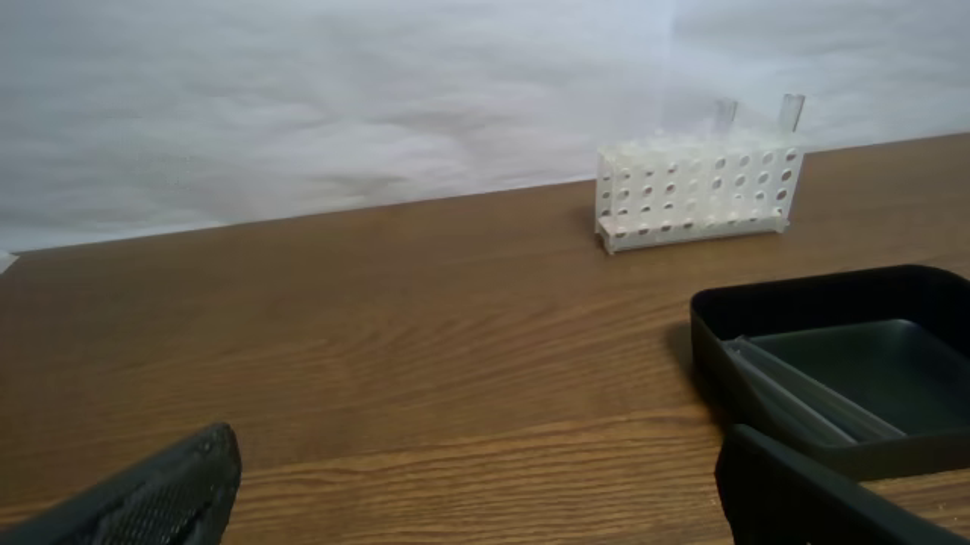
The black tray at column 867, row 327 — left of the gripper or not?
No.
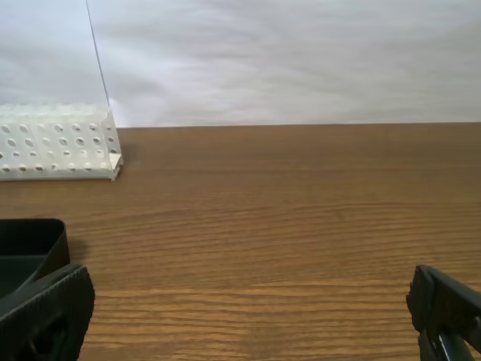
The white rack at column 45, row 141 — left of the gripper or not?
Yes.
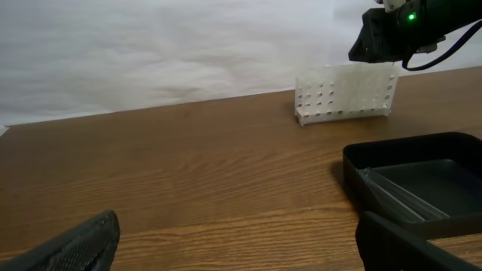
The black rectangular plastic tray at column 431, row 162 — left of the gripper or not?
No.
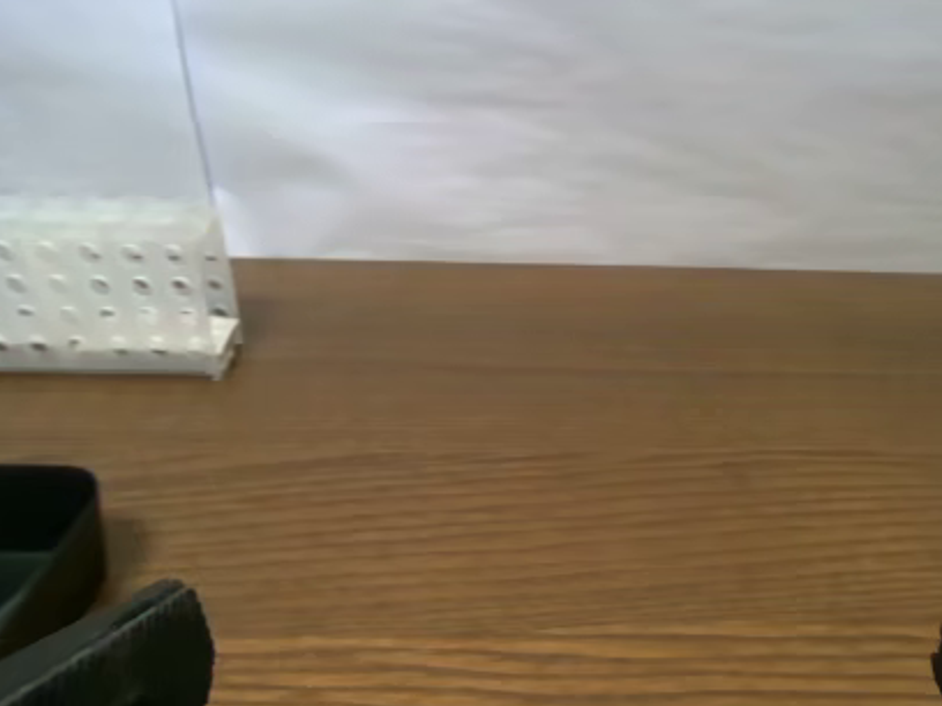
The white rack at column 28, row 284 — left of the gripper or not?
Yes.
